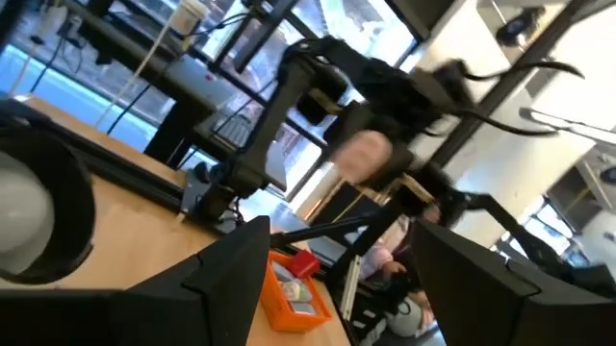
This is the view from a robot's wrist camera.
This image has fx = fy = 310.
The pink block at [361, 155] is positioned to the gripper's right.
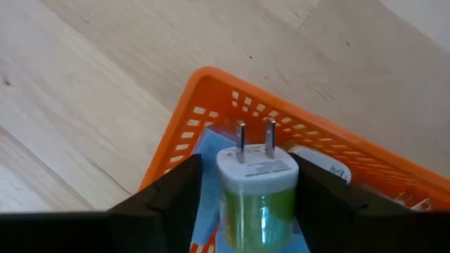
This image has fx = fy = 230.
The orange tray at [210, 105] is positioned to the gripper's left.
